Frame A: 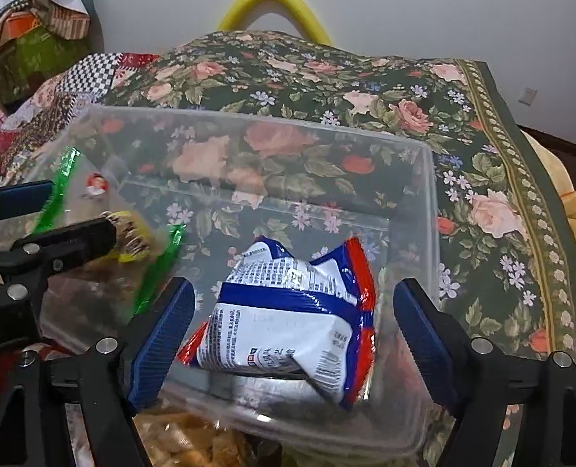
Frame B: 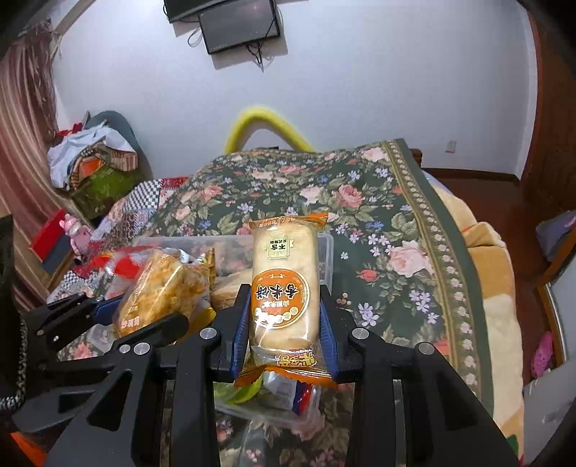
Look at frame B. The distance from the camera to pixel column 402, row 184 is 0.347 m.
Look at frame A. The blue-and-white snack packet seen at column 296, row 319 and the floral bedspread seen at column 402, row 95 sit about 0.332 m from each other.
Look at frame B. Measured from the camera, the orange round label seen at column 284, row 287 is 0.103 m away.
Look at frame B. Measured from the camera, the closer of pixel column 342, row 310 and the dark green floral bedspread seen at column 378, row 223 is pixel column 342, row 310.
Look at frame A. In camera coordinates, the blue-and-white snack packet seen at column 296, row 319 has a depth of 0.135 m.
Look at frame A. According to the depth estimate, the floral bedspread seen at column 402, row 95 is 0.346 m from the camera.
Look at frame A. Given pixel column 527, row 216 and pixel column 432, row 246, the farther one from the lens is pixel column 527, row 216.
